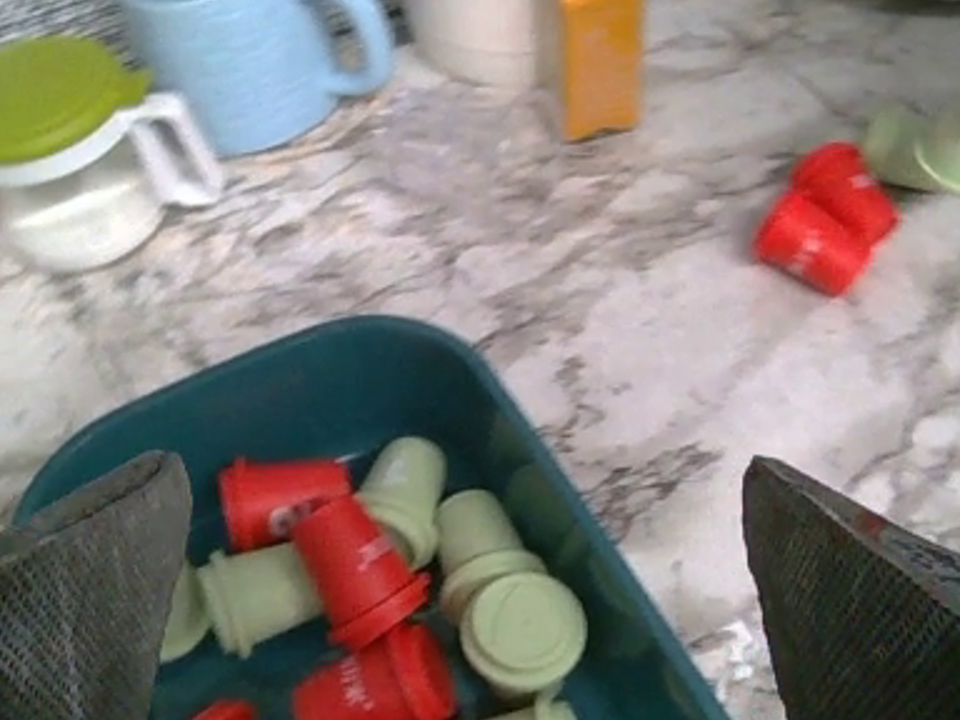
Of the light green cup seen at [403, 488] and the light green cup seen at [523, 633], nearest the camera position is the light green cup seen at [523, 633].
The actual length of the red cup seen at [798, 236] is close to 4.3 cm.
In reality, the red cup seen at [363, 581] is 2.8 cm wide.
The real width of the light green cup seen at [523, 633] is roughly 3.5 cm.
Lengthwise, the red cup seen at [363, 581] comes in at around 4.3 cm.
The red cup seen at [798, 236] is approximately 2.8 cm in width.
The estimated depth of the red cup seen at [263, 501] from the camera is 33.9 cm.
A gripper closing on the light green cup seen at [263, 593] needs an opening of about 3.3 cm.
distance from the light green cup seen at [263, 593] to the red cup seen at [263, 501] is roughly 3.5 cm
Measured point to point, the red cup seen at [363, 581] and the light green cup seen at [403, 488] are 4.4 cm apart.
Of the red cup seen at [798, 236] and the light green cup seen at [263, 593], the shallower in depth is the light green cup.
